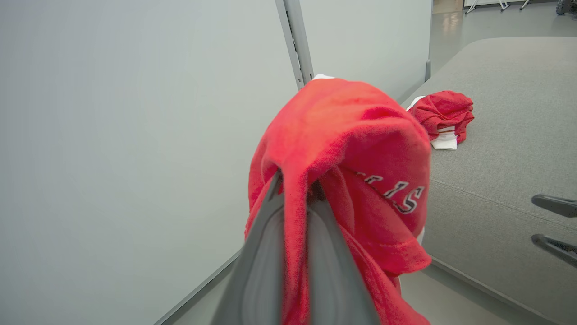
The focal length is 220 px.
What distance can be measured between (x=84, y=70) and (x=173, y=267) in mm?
523

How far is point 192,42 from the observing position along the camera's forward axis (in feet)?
1.559

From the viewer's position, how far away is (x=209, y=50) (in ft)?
1.657

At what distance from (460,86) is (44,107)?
100.6 cm

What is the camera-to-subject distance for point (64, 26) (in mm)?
334

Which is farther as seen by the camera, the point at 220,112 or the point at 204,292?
the point at 204,292

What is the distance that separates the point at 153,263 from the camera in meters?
0.563

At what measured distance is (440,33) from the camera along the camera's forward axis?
2.542m

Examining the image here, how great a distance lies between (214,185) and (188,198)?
7.6cm

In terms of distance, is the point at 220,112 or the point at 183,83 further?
the point at 220,112

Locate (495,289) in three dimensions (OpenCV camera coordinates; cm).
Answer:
(43.8, 28.5, 43.9)

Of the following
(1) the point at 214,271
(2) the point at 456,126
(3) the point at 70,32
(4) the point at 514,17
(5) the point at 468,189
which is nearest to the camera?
(3) the point at 70,32

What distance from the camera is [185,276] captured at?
0.639m

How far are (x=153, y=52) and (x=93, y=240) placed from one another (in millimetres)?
423

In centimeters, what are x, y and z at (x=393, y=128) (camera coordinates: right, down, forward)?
(4.0, -1.0, 8.4)

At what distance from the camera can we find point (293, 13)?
62.4 centimetres

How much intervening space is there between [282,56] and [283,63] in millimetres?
20

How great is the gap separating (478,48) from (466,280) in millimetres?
925

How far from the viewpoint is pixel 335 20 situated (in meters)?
0.730

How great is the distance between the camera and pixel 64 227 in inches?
16.49

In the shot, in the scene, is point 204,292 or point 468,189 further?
point 204,292

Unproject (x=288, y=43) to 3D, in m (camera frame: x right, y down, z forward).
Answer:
(0.001, -0.333, 0.648)

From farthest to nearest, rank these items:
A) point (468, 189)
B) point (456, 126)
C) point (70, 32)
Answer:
1. point (456, 126)
2. point (468, 189)
3. point (70, 32)
